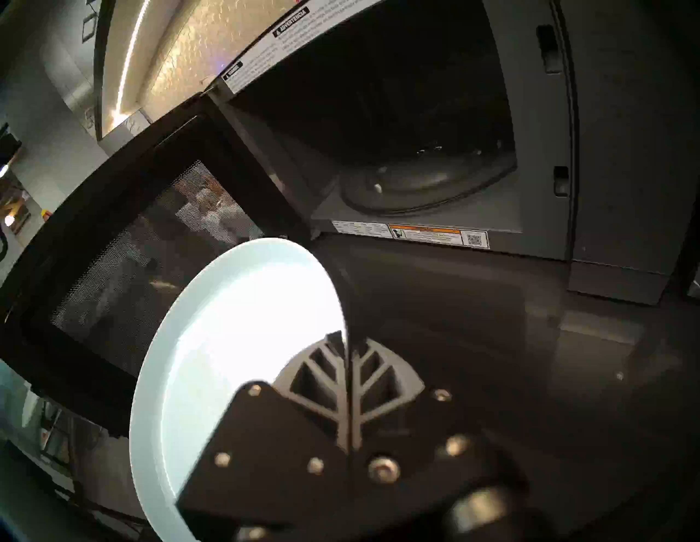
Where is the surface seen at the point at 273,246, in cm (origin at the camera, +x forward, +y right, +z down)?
(17.0, -4.8, -1.2)

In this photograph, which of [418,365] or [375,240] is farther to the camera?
[375,240]

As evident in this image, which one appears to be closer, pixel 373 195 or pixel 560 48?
pixel 560 48

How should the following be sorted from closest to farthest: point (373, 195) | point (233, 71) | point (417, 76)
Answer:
point (233, 71) < point (373, 195) < point (417, 76)

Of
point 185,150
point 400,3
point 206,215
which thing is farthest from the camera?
point 206,215

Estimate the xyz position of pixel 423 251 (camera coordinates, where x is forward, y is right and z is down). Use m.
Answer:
(0.362, 0.106, -0.019)

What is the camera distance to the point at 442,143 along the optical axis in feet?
1.372

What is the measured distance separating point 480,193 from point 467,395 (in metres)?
0.228

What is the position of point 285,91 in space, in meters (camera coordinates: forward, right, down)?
(0.412, -0.101, -0.285)

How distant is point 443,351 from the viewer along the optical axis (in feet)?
0.850

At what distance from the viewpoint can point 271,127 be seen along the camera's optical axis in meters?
0.405

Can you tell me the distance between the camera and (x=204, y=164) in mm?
351

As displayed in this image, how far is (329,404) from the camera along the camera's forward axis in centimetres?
8.0

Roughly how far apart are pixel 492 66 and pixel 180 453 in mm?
654

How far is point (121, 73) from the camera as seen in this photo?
78.9 centimetres

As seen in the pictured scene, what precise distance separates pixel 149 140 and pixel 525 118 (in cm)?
39.0

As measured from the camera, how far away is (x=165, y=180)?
31.3 cm

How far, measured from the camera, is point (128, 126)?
5.890 feet

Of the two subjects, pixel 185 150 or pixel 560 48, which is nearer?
pixel 560 48

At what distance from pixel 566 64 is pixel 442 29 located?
42.0cm

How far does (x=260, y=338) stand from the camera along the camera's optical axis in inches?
6.92

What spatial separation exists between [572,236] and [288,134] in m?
0.418

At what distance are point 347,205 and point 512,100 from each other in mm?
299
